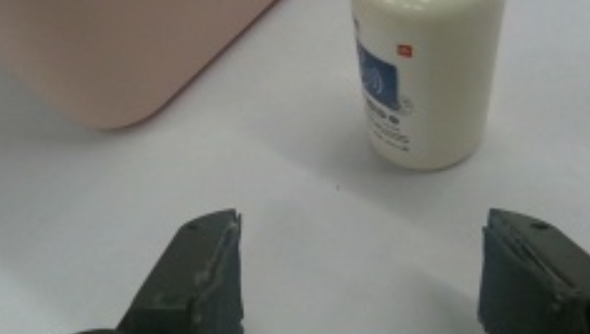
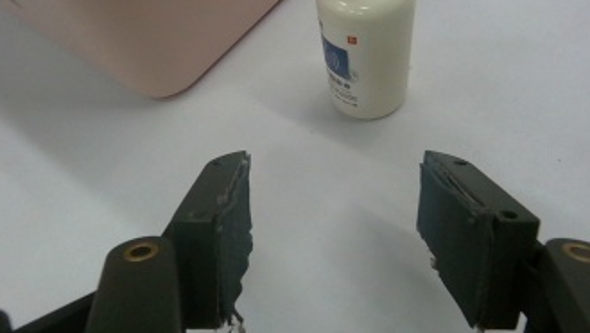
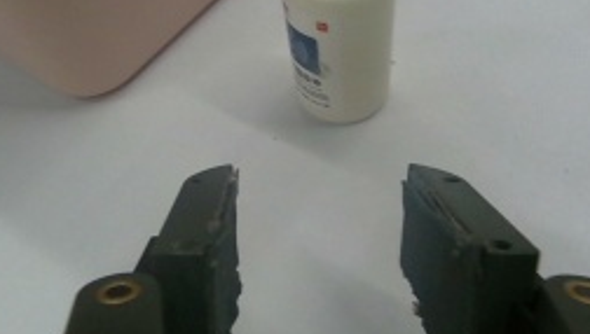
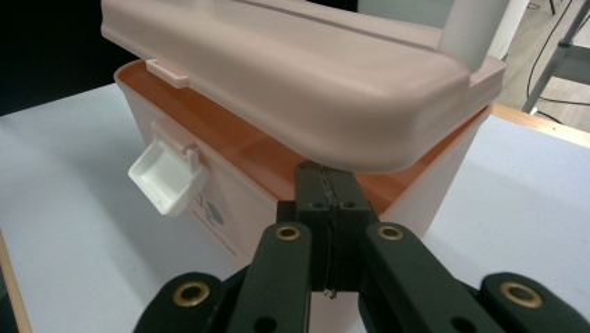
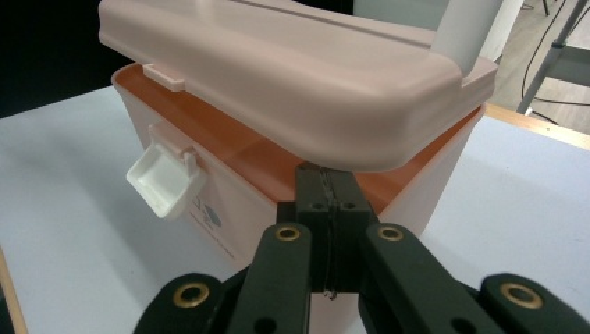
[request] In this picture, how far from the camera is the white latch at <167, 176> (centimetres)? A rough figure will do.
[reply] 16 centimeters.
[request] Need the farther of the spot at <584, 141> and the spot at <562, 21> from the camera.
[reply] The spot at <562, 21>.
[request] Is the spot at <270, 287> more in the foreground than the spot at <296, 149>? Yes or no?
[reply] Yes.
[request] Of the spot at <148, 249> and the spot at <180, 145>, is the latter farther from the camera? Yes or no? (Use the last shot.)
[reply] No.
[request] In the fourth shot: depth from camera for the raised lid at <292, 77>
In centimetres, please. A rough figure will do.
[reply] 8 centimeters.
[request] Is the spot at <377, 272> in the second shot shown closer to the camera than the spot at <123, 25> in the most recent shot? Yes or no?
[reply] Yes.
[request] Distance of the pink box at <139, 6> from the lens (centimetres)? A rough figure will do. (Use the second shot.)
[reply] 14 centimeters.
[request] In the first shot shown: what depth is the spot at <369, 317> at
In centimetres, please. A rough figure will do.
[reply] 12 centimeters.
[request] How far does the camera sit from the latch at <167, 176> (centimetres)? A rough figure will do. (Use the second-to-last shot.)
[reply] 16 centimeters.
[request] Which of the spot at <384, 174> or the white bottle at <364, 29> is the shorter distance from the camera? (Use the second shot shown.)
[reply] The white bottle at <364, 29>.
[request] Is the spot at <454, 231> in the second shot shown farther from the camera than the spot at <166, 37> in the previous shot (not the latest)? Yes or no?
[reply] No.
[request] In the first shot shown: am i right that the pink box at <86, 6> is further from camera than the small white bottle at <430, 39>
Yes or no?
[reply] Yes.
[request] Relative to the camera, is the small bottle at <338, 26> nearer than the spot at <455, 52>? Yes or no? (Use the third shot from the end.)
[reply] Yes.
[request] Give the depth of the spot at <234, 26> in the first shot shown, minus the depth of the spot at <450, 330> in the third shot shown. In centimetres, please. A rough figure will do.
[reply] 9 centimeters.
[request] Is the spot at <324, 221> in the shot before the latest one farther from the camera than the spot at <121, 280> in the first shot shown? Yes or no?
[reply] No.
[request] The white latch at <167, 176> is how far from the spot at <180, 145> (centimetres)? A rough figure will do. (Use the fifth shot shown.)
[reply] 2 centimeters.
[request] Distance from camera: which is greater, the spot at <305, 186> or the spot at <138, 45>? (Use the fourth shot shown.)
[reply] The spot at <138, 45>.
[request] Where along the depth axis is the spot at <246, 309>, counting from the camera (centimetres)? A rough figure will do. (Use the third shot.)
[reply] 14 centimeters.
